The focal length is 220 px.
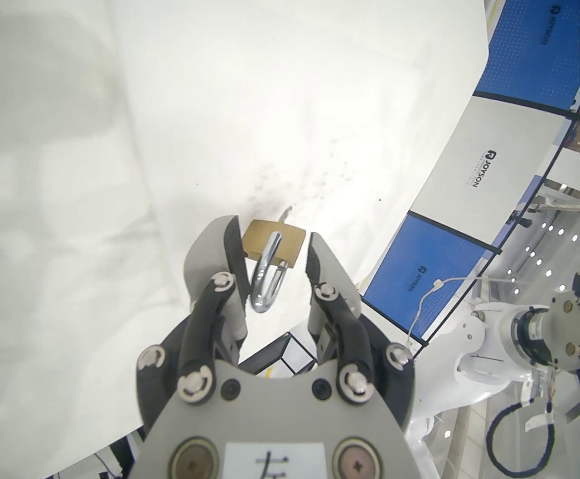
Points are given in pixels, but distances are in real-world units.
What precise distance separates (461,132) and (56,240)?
3371 mm

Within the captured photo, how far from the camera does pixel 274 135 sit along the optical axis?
0.491 feet

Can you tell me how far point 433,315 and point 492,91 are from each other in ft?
9.013

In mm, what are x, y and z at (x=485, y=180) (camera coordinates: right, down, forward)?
(2257, -654, 2264)

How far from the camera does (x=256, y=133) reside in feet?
0.457

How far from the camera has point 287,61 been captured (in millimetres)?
126

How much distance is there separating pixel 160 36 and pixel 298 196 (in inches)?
5.71

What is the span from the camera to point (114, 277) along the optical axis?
12.8cm

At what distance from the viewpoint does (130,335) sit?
16.2 centimetres

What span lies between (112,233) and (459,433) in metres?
5.466

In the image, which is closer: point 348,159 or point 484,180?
point 348,159

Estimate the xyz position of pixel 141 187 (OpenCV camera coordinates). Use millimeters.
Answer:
(-74, -28, 112)

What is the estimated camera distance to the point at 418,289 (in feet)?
9.712

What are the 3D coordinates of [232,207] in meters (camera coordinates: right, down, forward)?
(-0.036, -0.024, 0.160)

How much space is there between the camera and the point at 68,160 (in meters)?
0.086

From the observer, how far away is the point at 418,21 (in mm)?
187

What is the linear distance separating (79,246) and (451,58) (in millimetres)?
456

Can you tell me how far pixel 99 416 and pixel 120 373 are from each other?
2.54 inches

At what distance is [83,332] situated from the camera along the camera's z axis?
5.23 inches

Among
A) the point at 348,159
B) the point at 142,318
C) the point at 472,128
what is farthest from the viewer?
the point at 472,128

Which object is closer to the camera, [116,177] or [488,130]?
[116,177]

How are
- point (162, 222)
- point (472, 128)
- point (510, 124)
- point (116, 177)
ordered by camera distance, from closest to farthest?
point (116, 177), point (162, 222), point (510, 124), point (472, 128)

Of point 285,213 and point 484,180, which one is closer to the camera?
point 285,213
